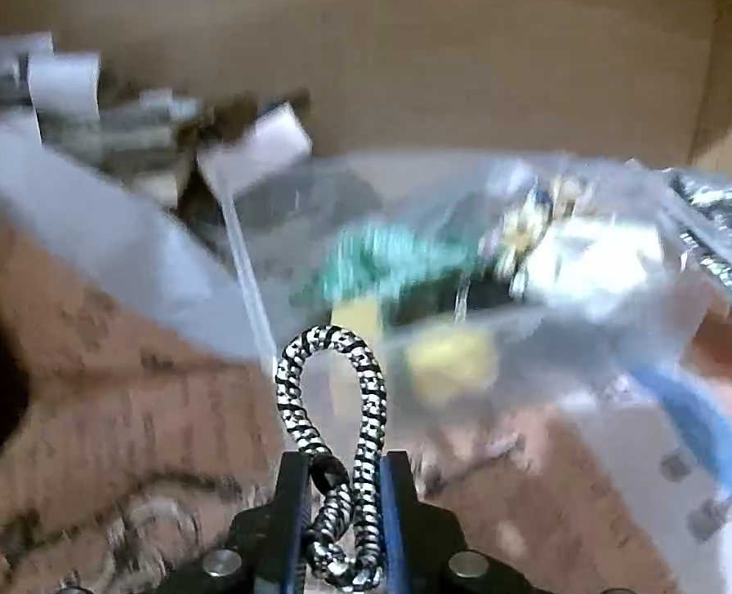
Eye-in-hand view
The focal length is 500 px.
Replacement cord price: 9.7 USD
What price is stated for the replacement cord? 9.7 USD
What's the range from the camera to the point at x=143, y=413? Use centimeters. Round it. 23 cm
depth check: the bin at x=429, y=271 beyond the point at x=314, y=127? (Y/N) N
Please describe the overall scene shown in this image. In the foreground, a dark two-jawed gripper holds a patterned loop above a brownish surface. Behind it is a blurred, translucent container with green, yellow and white items inside. Various other objects, including pieces with white tags, lie around it against a plain brown background.
Find the distance between the point at x=408, y=129 and the camera. Use centimeters. Round it. 41 cm
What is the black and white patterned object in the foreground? A looped piece of cord
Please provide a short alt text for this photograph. A gripper holds a looped cord in front of a translucent container of assorted items.
